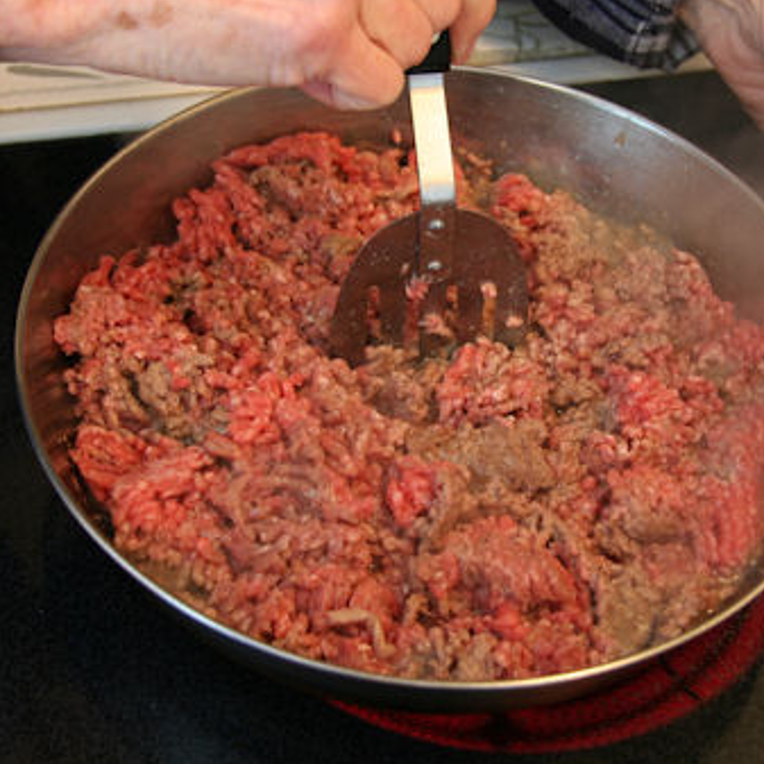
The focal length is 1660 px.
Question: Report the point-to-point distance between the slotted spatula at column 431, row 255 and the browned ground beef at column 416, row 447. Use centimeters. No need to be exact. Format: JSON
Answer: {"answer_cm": 7}

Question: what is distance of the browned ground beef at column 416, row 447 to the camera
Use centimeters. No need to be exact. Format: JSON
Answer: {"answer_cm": 58}

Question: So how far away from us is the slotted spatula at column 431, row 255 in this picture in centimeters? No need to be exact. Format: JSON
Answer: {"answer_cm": 60}

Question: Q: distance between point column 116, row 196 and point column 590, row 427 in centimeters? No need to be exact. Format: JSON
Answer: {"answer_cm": 20}

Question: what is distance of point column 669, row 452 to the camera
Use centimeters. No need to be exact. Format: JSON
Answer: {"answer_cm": 58}

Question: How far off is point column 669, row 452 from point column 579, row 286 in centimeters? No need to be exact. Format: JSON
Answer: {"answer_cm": 8}

